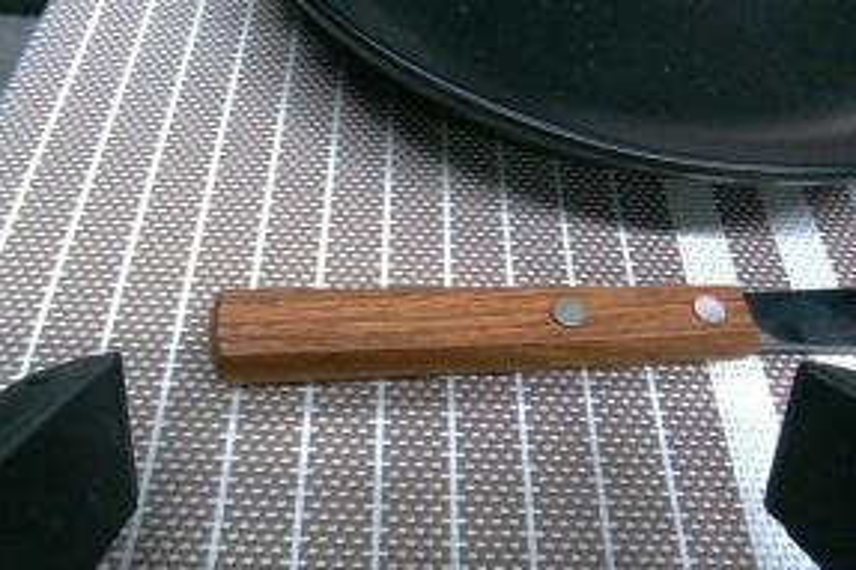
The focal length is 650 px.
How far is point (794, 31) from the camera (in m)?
0.17
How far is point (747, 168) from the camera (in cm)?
11.7
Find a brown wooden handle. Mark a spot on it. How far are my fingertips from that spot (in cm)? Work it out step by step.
Where the fingertips would meet: at (445, 401), depth ≈ 11.4 cm
Brown wooden handle: at (290, 335), depth ≈ 10.9 cm
Ahead = object depth - fingertip depth = 10.9 - 11.4 = -0.5 cm
Right of the fingertips ≈ -2.6 cm
Down from the fingertips ≈ -1.1 cm
Total distance = sqrt(ahead^2 + right^2 + down^2) = sqrt((-0.5)^2 + (-2.6)^2 + (-1.1)^2) = 2.9 cm
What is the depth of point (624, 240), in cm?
13.8
